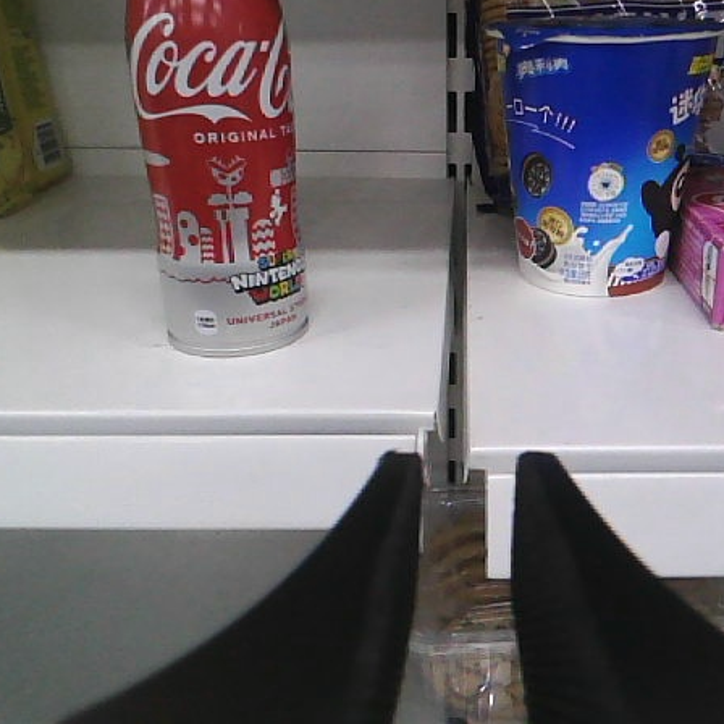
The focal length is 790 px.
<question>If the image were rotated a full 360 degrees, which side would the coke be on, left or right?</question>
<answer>Left</answer>
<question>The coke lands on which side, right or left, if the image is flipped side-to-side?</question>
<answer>Right</answer>
